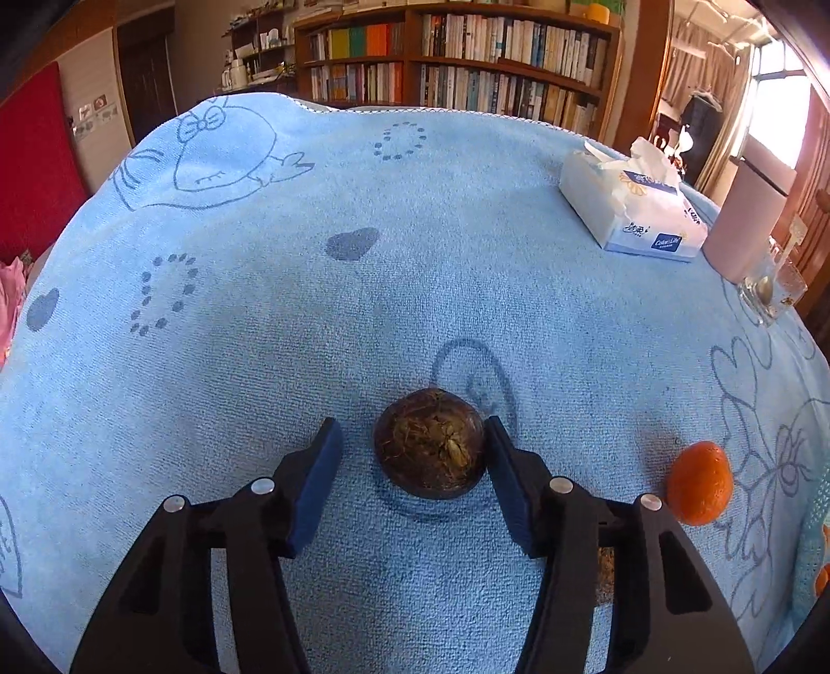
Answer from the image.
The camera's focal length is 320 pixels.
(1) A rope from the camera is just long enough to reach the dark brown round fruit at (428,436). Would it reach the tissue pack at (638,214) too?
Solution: no
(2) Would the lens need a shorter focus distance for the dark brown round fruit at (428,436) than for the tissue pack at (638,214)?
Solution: yes
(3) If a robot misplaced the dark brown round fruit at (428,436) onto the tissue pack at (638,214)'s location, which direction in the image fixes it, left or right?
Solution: left
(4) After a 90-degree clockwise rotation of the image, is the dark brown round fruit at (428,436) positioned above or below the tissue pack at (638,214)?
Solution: above
